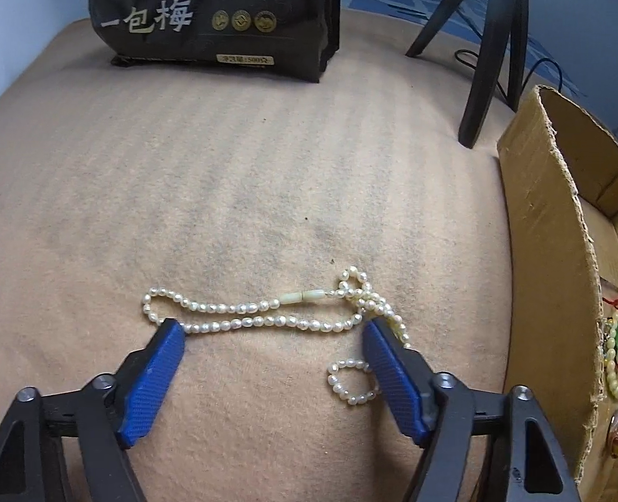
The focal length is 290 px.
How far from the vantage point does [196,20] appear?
0.530 ft

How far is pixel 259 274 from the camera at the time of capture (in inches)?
4.84

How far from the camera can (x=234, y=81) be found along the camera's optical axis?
0.614ft

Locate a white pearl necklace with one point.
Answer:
[252, 323]

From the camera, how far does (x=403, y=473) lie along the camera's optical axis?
89mm

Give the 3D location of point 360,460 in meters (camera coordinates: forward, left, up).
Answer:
(0.091, -0.022, -0.080)

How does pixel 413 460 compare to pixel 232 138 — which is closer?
pixel 413 460

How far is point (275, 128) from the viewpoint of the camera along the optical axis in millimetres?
164

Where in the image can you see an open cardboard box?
(552, 261)

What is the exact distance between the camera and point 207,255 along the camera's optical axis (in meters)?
0.125

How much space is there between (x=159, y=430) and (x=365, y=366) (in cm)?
8.6

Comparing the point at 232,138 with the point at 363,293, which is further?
the point at 232,138

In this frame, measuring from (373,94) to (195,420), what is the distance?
22.2 cm

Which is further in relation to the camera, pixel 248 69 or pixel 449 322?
pixel 248 69

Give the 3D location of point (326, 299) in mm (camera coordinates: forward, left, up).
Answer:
(120, -7, -20)

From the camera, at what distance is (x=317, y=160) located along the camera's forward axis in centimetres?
15.4

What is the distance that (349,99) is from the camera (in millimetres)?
183

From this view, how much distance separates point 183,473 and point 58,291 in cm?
10.8

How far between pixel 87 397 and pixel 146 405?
1.8 cm
